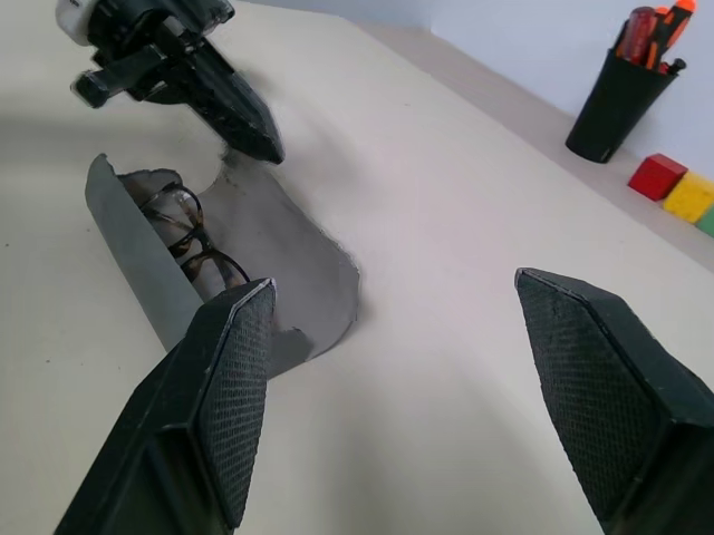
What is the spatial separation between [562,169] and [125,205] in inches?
18.44

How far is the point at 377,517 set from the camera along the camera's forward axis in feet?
0.543

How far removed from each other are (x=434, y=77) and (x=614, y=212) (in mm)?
331

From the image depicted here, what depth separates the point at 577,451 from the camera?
75 millimetres

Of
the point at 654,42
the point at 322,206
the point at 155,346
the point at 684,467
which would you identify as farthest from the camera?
the point at 654,42

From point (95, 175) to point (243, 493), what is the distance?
0.222m

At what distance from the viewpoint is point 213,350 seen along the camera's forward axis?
68mm

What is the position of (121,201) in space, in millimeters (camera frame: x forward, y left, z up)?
(226, 119, 34)

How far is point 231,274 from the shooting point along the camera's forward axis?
22.6 centimetres

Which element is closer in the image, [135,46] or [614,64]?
[135,46]

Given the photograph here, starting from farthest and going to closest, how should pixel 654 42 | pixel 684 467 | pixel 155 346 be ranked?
pixel 654 42
pixel 155 346
pixel 684 467

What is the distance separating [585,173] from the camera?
0.519 m

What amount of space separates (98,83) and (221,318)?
19.0 centimetres

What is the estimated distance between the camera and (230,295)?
0.086 meters

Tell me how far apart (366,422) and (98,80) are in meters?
0.203

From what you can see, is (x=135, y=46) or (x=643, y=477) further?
(x=135, y=46)

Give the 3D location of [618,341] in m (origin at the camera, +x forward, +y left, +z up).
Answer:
(0.066, -0.041, -0.011)

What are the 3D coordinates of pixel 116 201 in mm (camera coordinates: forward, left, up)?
(228, 122, 34)

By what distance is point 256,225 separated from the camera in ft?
0.904

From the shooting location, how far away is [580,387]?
2.91 inches

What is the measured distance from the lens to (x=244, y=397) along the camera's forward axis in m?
0.077

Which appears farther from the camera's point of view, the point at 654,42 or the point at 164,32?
the point at 654,42
